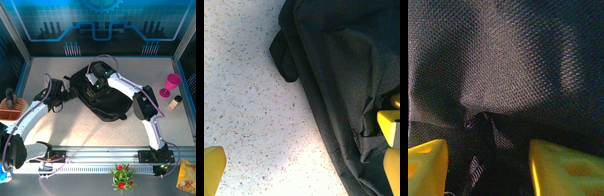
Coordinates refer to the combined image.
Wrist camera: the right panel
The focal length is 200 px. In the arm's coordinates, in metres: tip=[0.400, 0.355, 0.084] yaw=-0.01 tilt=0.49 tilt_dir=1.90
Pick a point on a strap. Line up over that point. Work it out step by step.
Strap: pixel (483, 155)
Going straight down, the gripper lands at: (493, 139)
Gap right in the picture ≈ -0.006 m
Gap up in the picture ≈ -0.009 m
Picture right, in the arm's axes = (cos(yaw), sin(yaw)) = (cos(-0.01), sin(-0.01)) = (1.000, -0.010)
Picture up, in the arm's axes = (-sin(yaw), cos(yaw)) = (0.010, 1.000)
Move = gap right × picture right + gap up × picture up = -0.006 × (1.000, -0.010) + (-0.009) × (0.010, 1.000) = (-0.006, -0.009) m
Target = tip + move = (0.400, 0.355) + (-0.006, -0.009) = (0.394, 0.346) m
Distance to move = √((-0.006)² + (-0.009)²) = 0.011 m
Lined up to begin with (within 0.02 m)? 0.011 < 0.02, so yes
